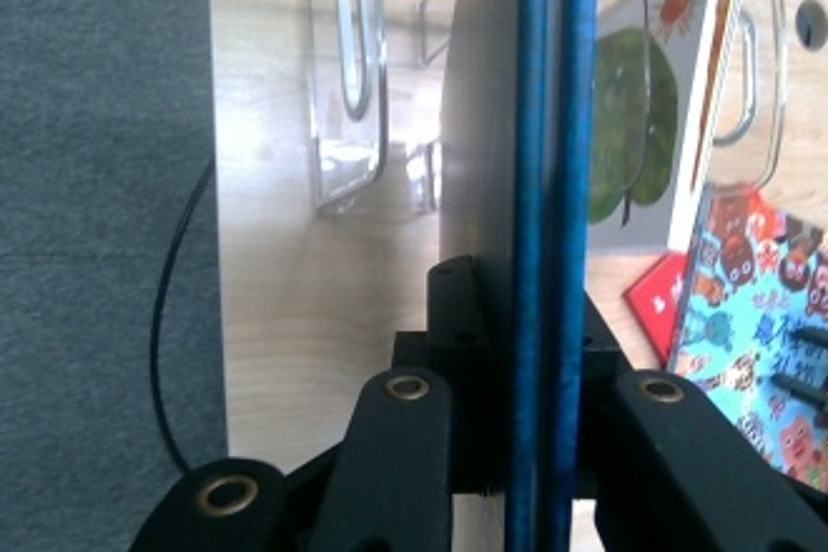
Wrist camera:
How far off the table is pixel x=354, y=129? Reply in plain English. Relative to the table, the height of pixel x=354, y=129 is 0.0 in.
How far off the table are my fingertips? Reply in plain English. To bring its tips level with the table, the hand must descend 10.4 in.
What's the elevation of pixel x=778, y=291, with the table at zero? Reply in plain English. Measured up from the table, pixel x=778, y=291 is at 0.8 in.
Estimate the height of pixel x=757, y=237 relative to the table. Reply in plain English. Relative to the table, the height of pixel x=757, y=237 is 0.8 in.
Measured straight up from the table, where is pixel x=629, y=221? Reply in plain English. Pixel x=629, y=221 is 4.0 in above the table.
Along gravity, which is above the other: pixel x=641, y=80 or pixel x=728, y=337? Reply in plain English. The one that's higher is pixel x=641, y=80.
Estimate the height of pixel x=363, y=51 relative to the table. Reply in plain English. Relative to the table, the height of pixel x=363, y=51 is 0.0 in.
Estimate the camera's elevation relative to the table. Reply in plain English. The camera is 14.3 in above the table.
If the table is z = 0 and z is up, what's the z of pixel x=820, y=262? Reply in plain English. Relative to the table, the height of pixel x=820, y=262 is 0.8 in.
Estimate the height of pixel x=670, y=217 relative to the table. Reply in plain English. Relative to the table, the height of pixel x=670, y=217 is 5.3 in.
